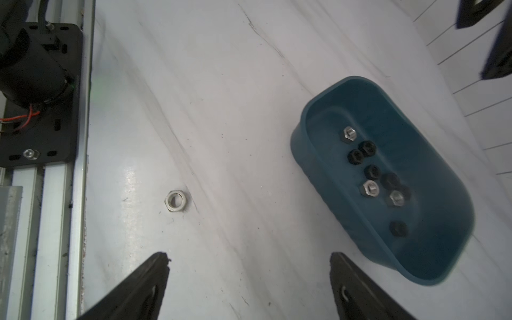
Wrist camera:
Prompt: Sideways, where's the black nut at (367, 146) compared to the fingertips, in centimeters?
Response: right by 20 cm

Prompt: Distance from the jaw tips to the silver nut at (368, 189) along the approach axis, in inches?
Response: approximately 7 in

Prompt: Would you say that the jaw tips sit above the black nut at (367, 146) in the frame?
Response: no

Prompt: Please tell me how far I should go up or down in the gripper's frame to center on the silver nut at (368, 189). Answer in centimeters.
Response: down by 8 cm

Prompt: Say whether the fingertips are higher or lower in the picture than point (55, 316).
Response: higher

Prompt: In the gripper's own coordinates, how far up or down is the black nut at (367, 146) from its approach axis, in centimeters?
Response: down by 3 cm

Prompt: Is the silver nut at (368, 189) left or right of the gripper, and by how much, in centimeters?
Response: right by 19 cm

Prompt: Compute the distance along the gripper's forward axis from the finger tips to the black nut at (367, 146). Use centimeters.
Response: approximately 22 cm

